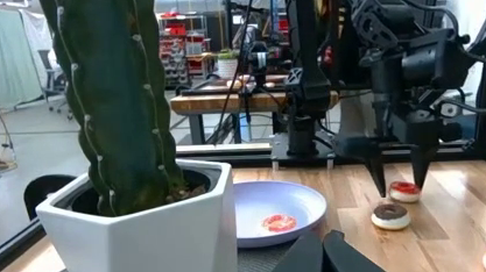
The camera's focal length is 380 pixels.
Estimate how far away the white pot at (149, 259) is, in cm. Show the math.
True size ≈ 12.6 cm
Opposite edges: (59, 255), (235, 238)
Size in the image = √((235 − 59)² + (255 − 238)²) = 177 px
Distance = focal length × true size / size in the image = 380 × 12.6 / 177 = 27.1 cm
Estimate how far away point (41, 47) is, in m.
4.07
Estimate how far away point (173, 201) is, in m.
0.29
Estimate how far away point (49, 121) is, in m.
4.03
